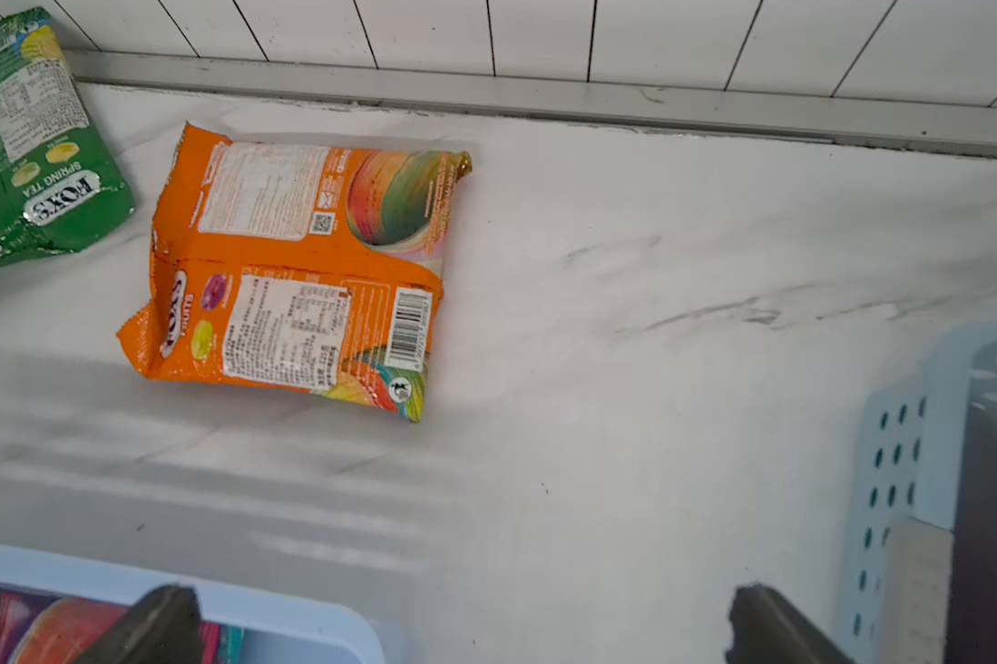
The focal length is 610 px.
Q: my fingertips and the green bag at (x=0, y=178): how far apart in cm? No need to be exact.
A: approx. 39 cm
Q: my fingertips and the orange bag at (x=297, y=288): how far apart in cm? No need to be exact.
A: approx. 22 cm
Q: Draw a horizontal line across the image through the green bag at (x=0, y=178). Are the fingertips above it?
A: no
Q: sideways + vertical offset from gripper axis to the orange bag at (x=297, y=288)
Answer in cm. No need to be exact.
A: left: 8 cm; down: 5 cm
